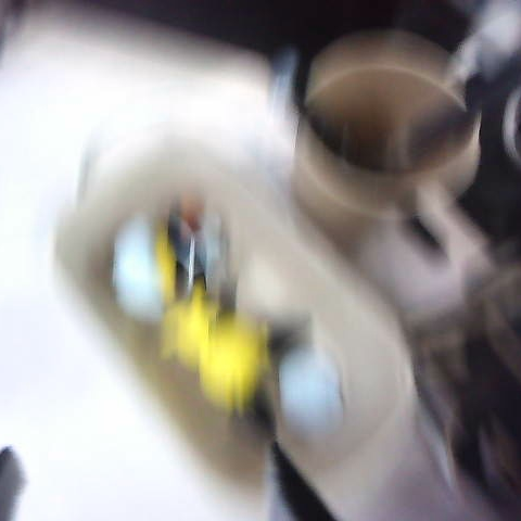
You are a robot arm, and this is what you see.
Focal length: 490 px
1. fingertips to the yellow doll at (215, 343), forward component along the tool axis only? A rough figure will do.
12 cm
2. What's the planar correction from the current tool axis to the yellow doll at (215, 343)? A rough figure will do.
right 2 cm; down 8 cm
